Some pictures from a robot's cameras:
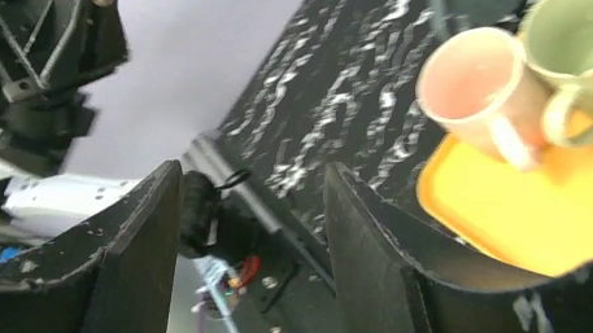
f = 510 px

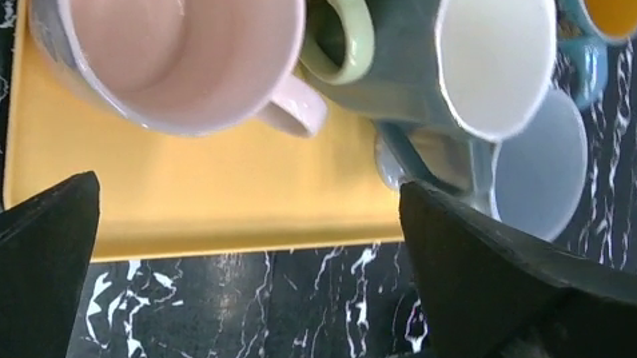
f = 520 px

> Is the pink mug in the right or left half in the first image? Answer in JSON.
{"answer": "right"}
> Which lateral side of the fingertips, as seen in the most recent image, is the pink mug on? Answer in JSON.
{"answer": "left"}
